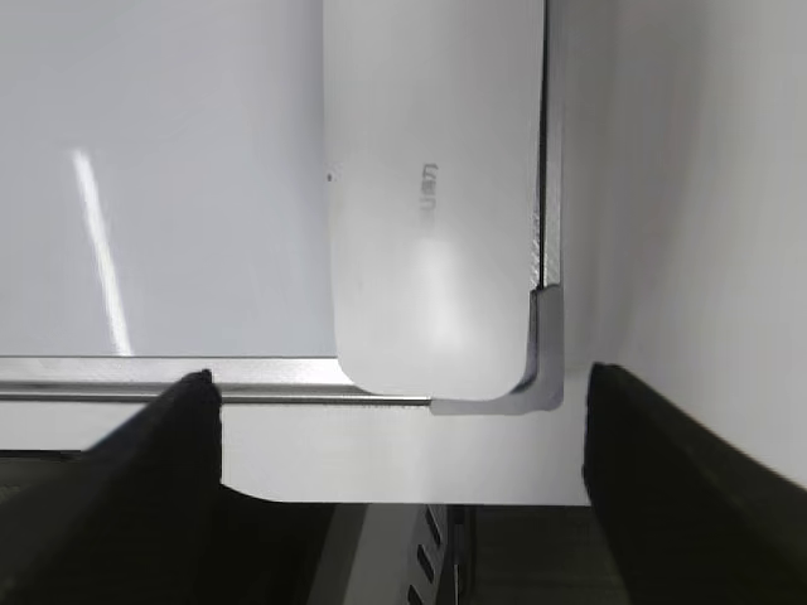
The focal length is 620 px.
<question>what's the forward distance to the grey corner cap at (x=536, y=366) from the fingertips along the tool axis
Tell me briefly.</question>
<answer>Still 9.0 cm.</answer>
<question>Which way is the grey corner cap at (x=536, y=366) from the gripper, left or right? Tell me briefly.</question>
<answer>Hmm, right.</answer>
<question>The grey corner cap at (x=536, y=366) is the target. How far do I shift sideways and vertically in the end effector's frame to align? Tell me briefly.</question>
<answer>Move 5.1 cm right and 4.8 cm down.</answer>
